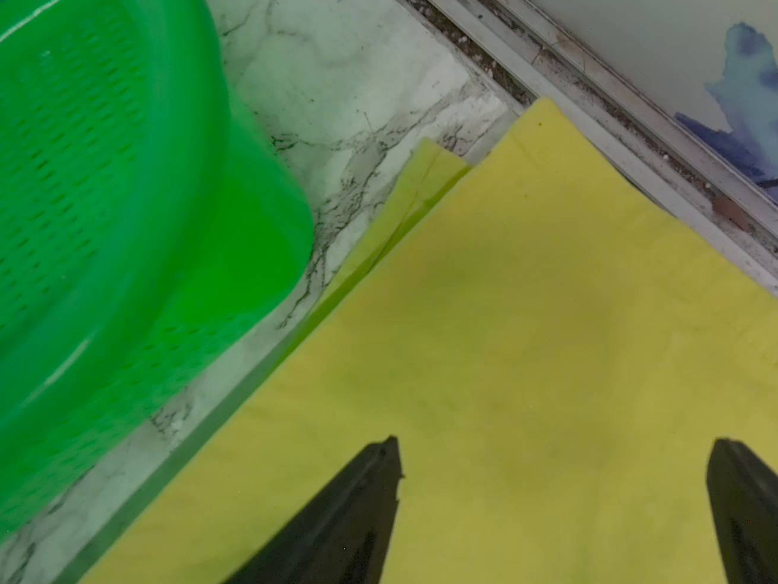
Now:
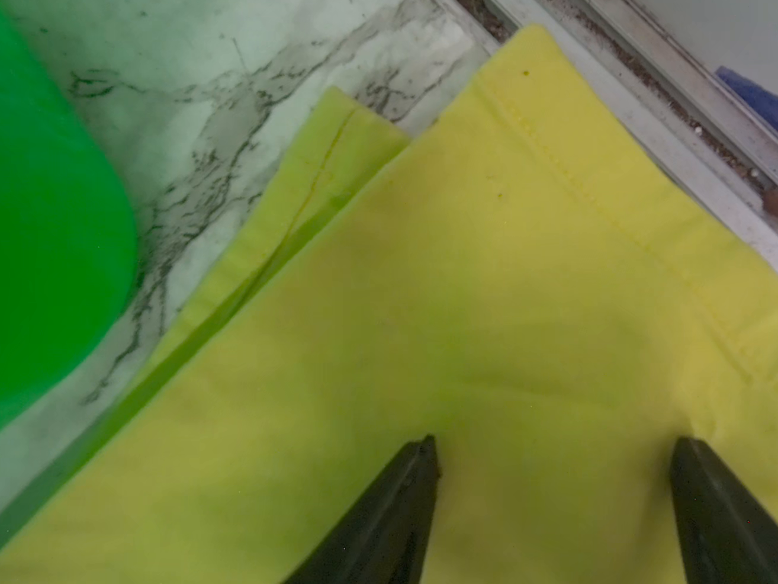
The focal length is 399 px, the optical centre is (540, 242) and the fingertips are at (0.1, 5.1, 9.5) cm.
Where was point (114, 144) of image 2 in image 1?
[296, 176]
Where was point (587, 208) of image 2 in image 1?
[576, 207]
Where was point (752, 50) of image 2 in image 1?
[692, 101]
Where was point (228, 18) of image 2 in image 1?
[361, 100]
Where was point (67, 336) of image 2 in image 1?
[275, 288]
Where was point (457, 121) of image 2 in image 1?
[501, 154]
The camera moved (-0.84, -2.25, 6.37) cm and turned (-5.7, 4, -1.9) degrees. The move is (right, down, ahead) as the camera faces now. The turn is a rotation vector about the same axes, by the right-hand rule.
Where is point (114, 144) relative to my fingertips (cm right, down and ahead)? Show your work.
Match in image 1: (296, 176)
Lens distortion: small
With the camera's turn undone = (296, 176) rotated by (5.7, -4, 1.9) degrees = (253, 121)
Parallax in x = 253 - 114 = 139 px
Pixels from centre = 253 - 540 = -287 px
Depth = (focal length * move right - pixels from centre * move ahead) / parallax = (399 * (-0.84) - (-287) * 6.37) / 139 = (-335.16 - (-1828.19)) / 139 = 1493.03 / 139 = 10.7 cm
Right of the camera: about -11.5 cm
Down from the camera: about -2.5 cm
From the fingertips = (right, down, depth) - fingertips = (-11.5, -2.5, 10.7) - (0.1, 5.1, 9.5) = (-11.6, -7.6, 1.2) cm
Would the fingertips close on that exact spot? no
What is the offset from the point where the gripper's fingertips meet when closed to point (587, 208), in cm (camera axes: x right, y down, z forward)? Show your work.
Match in image 1: (576, 207)
Lens distortion: small
With the camera's turn undone = (576, 207) rotated by (5.7, -4, 1.9) degrees = (550, 167)
Parallax in y = 167 - 208 = -41 px
Pixels from centre = 167 - 242 = -75 px
Depth = (focal length * move down - pixels from centre * move ahead) / parallax = (399 * (-2.25) - (-75) * 6.37) / (-41) = (-897.75 - (-477.75)) / (-41) = -420 / (-41) = 10.2 cm
Right of the camera = (x - centre x) * depth / focal length = (587 - 540) * 10.2 / 399 = 1.2 cm
Down from the camera = (y - centre y) * depth / focal length = (208 - 242) * 10.2 / 399 = -0.9 cm
From the fingertips = (right, down, depth) - fingertips = (1.2, -0.9, 10.2) - (0.1, 5.1, 9.5) = (1.1, -6.0, 0.7) cm
Would the fingertips close on that exact spot? no
